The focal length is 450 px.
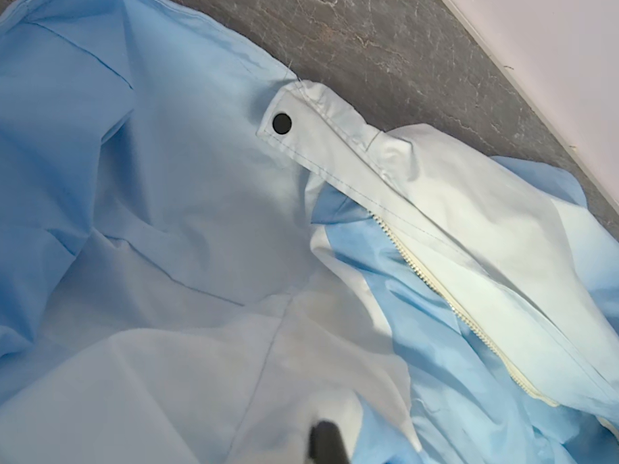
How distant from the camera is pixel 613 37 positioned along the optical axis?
510mm

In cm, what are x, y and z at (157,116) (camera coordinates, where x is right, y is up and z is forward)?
(-10.5, 7.5, 30.1)

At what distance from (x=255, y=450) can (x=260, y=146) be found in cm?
26.2

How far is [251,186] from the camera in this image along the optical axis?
0.331 m

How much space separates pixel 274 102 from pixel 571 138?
1.635ft

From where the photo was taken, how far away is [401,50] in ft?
1.534

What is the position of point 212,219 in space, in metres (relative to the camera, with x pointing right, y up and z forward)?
(-0.069, 0.010, 0.317)

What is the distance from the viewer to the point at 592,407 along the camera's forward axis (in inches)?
15.52

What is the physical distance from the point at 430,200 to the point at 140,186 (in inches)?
7.96

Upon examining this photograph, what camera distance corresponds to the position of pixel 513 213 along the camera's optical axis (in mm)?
349

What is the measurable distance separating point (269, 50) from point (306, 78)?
4.1cm

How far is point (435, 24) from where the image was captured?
500 millimetres

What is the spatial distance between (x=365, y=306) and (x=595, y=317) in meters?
0.176

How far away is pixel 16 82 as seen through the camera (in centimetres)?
23.8

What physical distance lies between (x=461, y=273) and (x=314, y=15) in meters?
0.250

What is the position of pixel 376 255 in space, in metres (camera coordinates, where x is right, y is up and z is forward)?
(0.048, -0.015, 0.343)

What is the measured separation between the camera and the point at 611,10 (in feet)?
1.602

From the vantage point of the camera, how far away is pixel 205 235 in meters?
0.313
